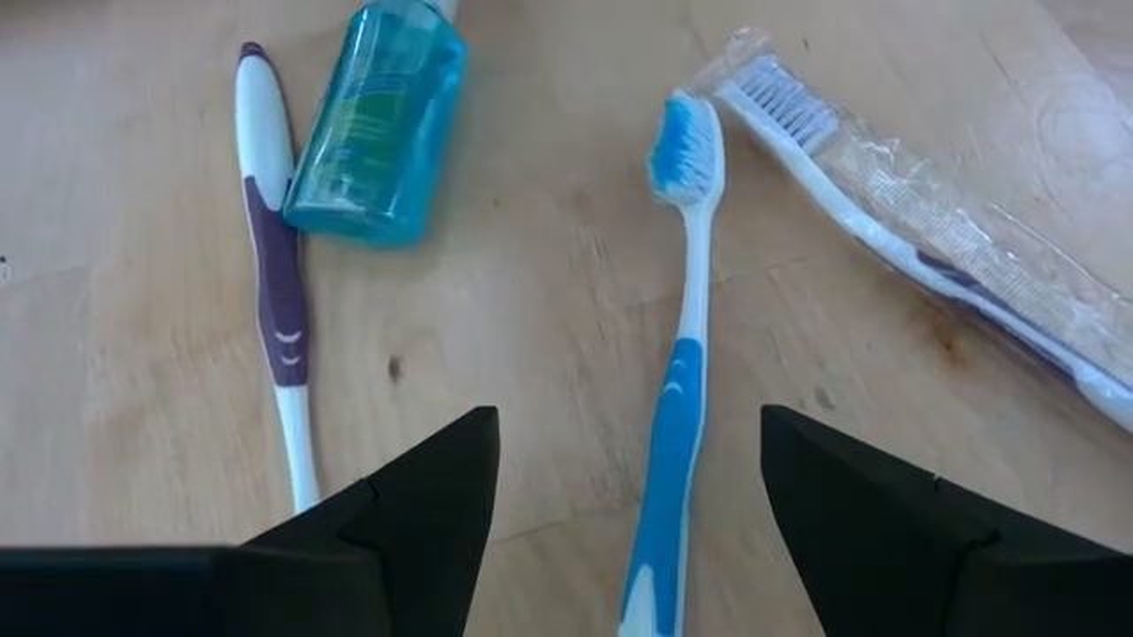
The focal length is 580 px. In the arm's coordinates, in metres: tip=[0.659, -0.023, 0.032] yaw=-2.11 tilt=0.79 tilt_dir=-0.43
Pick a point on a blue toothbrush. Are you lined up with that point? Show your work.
Blue toothbrush: at (682, 354)
Where the gripper would land if lowered straight down: (627, 450)
Error right in the picture: about 0.014 m
Error up in the picture: about 0.020 m
Picture right, in the arm's axes = (cos(yaw), sin(yaw)) = (cos(-2.11), sin(-2.11)) = (-0.513, -0.858)
Picture up, in the arm's axes = (-sin(yaw), cos(yaw)) = (0.858, -0.513)
Move = error right * picture right + error up * picture up = 0.014 * (-0.513, -0.858) + 0.020 * (0.858, -0.513) = (0.010, -0.022) m
Target = tip + move = (0.659, -0.023) + (0.010, -0.022) = (0.669, -0.045) m
Length of the move = sqrt(0.010^2 + (-0.022)^2) = 0.024 m
Lined up (within 0.02 m)? 0.024 >= 0.02, so no
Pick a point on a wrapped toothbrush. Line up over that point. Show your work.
Wrapped toothbrush: at (937, 230)
Where the gripper would land if lowered straight down: (627, 450)
Error right in the picture: about 0.074 m
Error up in the picture: about 0.046 m
Picture right, in the arm's axes = (cos(yaw), sin(yaw)) = (cos(-2.11), sin(-2.11)) = (-0.513, -0.858)
Picture up, in the arm's axes = (-sin(yaw), cos(yaw)) = (0.858, -0.513)
Move = error right * picture right + error up * picture up = 0.074 * (-0.513, -0.858) + 0.046 * (0.858, -0.513) = (0.002, -0.087) m
Target = tip + move = (0.659, -0.023) + (0.002, -0.087) = (0.661, -0.110) m
Length of the move = sqrt(0.002^2 + (-0.087)^2) = 0.087 m
Lined up before moving (within 0.02 m)? 0.087 >= 0.02, so no
